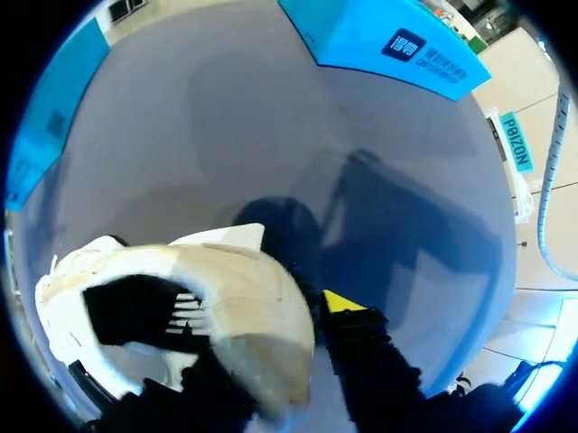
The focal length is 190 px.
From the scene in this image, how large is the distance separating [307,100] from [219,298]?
195 millimetres

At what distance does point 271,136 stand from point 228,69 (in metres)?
0.116

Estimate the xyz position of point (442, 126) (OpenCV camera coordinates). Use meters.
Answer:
(0.242, -0.164, 0.231)

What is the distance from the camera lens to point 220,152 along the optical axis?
148mm

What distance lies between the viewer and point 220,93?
0.152 metres

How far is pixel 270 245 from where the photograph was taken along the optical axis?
0.498 ft

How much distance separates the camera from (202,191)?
0.467 feet

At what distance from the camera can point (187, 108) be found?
142 millimetres

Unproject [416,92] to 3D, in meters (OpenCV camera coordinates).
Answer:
(0.199, -0.223, 0.226)

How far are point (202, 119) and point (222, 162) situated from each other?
55mm

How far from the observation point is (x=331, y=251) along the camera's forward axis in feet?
0.536

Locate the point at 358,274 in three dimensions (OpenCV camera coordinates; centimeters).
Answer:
(5.4, 5.0, 16.8)

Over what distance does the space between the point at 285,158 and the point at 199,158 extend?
7.8cm

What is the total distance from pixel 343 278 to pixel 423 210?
0.129 meters

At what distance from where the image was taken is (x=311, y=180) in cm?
16.5

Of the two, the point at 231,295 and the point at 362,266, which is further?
the point at 362,266

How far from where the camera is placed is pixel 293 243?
0.513 ft

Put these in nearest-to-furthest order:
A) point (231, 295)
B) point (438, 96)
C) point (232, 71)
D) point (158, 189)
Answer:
point (231, 295) < point (158, 189) < point (232, 71) < point (438, 96)

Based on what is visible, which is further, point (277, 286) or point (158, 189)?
point (158, 189)

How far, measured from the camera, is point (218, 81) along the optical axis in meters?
0.152

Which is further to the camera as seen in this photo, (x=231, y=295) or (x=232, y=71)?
(x=232, y=71)

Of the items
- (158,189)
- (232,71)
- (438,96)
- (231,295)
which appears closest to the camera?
(231,295)

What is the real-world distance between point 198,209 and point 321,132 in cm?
13.4
